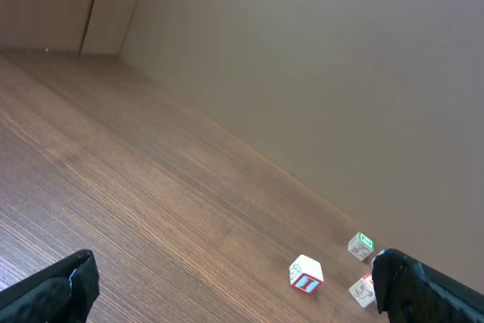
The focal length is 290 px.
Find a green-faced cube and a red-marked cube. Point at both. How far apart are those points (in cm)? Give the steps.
Green-faced cube: at (361, 243), depth ≈ 49.2 cm
Red-marked cube: at (306, 274), depth ≈ 35.1 cm
Difference in the image plane ≈ 12.6 cm
Depth difference = 49.2 - 35.1 = 14.1 cm
Total distance = √(difference in the image plane² + depth difference²) = √(12.6² + 14.1²) = 18.9 cm
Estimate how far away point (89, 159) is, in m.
0.362
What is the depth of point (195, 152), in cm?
51.0
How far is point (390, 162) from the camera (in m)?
0.569
